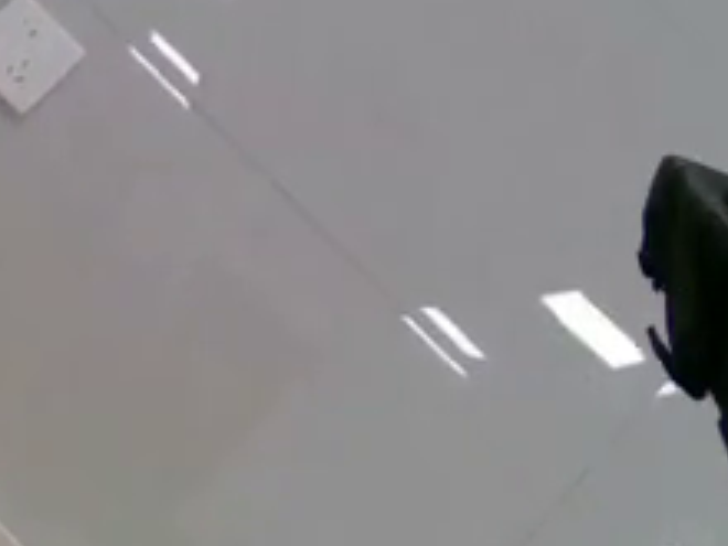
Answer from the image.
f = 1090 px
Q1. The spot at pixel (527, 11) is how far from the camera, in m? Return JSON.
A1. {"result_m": 1.019}

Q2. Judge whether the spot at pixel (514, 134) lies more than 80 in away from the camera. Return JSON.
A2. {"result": false}

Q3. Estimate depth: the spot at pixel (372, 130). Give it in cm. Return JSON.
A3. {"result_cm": 98.9}

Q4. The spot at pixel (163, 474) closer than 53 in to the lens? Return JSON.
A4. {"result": true}

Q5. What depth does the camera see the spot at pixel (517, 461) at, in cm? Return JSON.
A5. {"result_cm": 99.8}

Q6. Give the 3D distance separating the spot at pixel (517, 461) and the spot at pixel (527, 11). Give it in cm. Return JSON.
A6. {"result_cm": 40.8}

